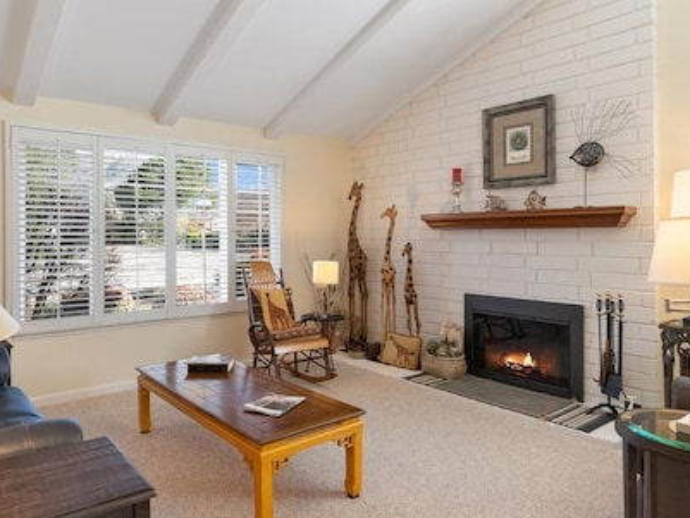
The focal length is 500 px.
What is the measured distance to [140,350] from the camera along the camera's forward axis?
4.43 meters

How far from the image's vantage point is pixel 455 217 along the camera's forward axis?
478cm

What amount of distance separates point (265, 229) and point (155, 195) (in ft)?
4.28

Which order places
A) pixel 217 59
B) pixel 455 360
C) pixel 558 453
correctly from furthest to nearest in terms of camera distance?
pixel 455 360 > pixel 217 59 > pixel 558 453

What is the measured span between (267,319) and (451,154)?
246cm

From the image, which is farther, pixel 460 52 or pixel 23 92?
pixel 460 52

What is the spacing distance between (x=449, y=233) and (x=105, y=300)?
334cm

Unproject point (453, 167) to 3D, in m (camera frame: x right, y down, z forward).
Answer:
(1.06, -0.92, 5.05)

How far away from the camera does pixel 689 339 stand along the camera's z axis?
3.42 metres

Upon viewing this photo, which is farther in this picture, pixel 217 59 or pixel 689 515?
pixel 217 59

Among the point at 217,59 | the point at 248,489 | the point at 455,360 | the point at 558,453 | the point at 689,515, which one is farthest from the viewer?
the point at 455,360

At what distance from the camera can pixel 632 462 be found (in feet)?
6.54

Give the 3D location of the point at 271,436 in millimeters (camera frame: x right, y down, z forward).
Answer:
(-352, 823, 2309)

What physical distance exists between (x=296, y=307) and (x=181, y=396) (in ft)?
9.55

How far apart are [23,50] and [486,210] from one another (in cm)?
396

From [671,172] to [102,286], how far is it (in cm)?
459

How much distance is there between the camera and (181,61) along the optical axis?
3.90m

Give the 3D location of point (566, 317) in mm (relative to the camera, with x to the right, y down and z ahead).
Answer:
(1815, 478, 4311)

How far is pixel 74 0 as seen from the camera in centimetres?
306

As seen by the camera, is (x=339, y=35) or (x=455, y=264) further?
(x=455, y=264)

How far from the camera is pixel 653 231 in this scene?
3.86 metres

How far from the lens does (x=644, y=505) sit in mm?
2249

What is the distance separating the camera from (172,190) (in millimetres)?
4587
